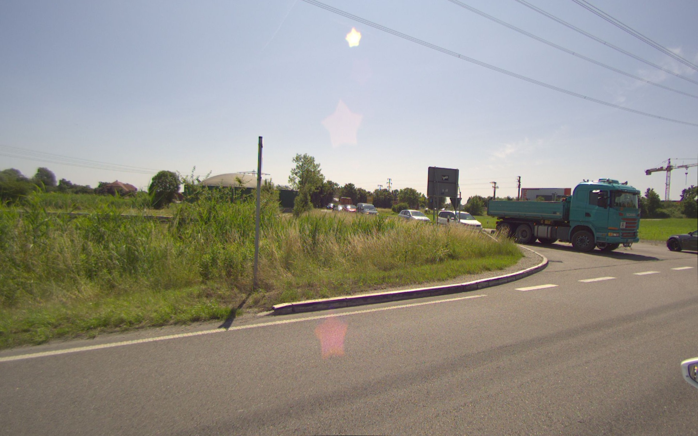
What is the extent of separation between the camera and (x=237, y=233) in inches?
377

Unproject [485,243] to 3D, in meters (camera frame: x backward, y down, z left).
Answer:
(-13.25, 0.83, -4.96)

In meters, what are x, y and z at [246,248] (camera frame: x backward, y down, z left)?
(-8.97, 0.67, 2.64)

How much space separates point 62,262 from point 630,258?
18514mm

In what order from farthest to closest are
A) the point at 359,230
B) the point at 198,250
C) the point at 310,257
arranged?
the point at 359,230
the point at 310,257
the point at 198,250

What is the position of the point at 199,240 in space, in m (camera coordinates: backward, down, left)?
(-8.00, 0.42, 3.41)

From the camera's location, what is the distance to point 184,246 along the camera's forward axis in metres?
8.32

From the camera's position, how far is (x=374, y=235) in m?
11.2

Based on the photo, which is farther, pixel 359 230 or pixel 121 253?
pixel 359 230

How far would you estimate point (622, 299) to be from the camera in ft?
22.9

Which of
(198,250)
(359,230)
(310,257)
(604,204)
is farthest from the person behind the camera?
(604,204)

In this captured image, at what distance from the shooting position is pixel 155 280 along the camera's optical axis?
675 cm

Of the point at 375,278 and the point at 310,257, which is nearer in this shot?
the point at 375,278

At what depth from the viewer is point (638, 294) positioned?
7552 mm

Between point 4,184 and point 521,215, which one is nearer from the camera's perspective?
point 521,215

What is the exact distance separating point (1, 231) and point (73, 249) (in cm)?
110

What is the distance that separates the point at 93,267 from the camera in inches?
275

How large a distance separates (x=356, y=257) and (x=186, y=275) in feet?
13.8

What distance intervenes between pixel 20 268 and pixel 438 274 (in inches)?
315

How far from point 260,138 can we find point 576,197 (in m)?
17.6

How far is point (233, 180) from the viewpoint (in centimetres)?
1789

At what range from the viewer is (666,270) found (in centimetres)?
1135

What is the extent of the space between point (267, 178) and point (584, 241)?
38.2 meters
